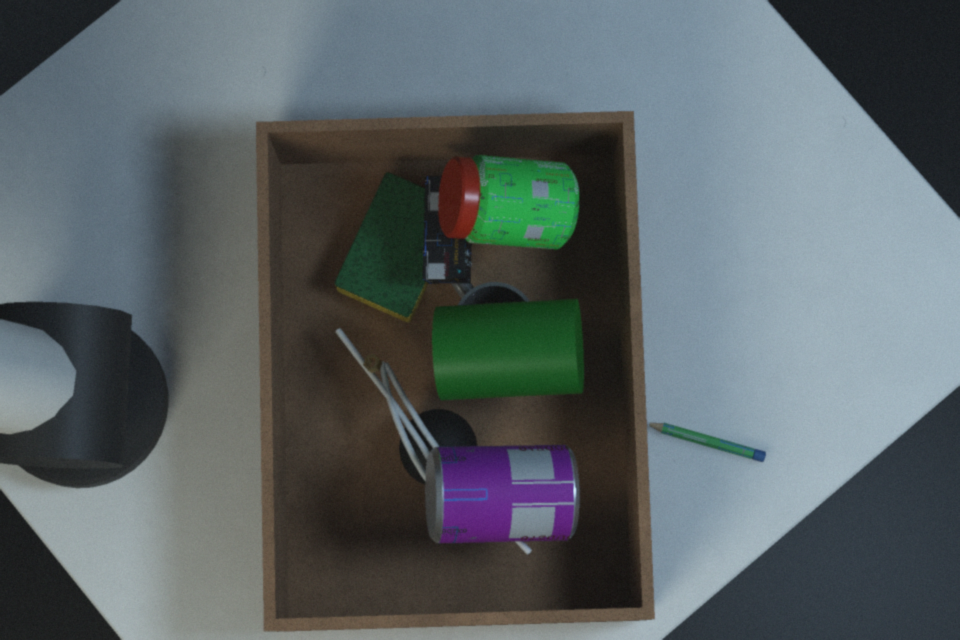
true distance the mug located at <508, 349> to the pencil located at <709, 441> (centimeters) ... 23
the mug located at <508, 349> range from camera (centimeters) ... 165
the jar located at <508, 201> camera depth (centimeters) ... 167
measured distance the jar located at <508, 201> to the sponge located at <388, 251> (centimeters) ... 15
